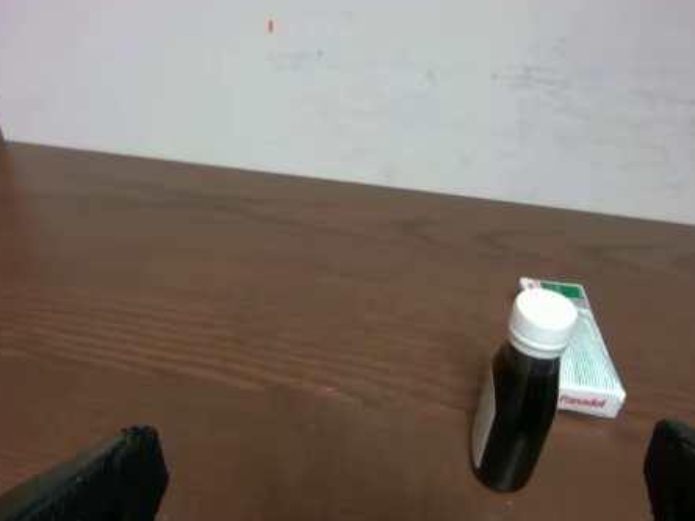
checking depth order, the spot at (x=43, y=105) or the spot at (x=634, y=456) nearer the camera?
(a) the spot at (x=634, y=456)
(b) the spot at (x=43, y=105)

(a)

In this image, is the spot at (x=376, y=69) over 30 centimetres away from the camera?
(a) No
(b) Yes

(b)

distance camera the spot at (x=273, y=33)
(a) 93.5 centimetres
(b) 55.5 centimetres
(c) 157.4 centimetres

(b)

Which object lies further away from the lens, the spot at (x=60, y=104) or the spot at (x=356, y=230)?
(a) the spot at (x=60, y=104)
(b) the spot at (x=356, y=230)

(a)

